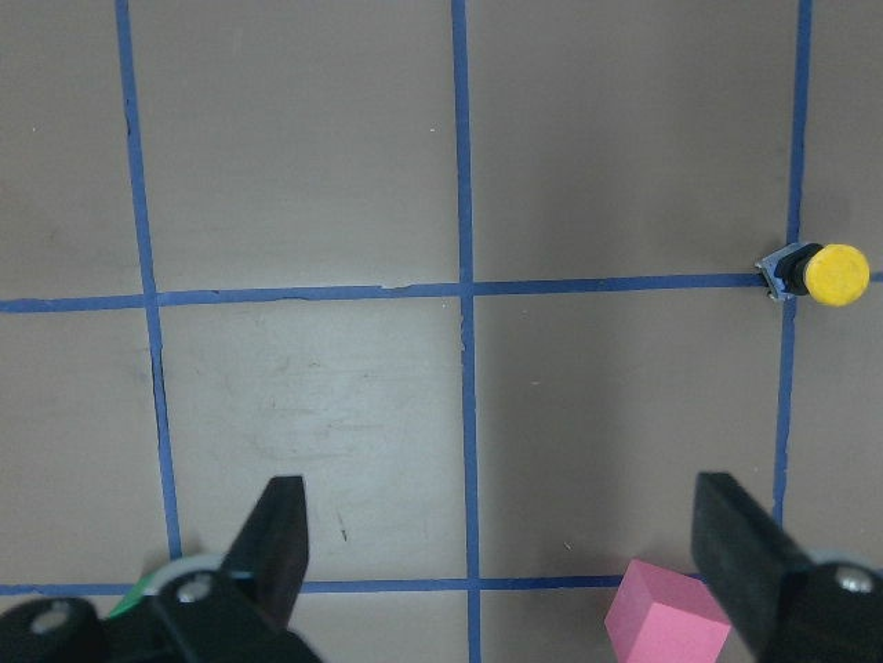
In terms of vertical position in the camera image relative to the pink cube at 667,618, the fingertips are further up.
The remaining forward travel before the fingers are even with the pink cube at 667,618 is 26.0 cm.
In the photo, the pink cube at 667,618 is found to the right of the gripper.
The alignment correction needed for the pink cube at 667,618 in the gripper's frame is 13.5 cm right and 22.3 cm down.
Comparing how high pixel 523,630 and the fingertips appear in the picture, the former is lower.
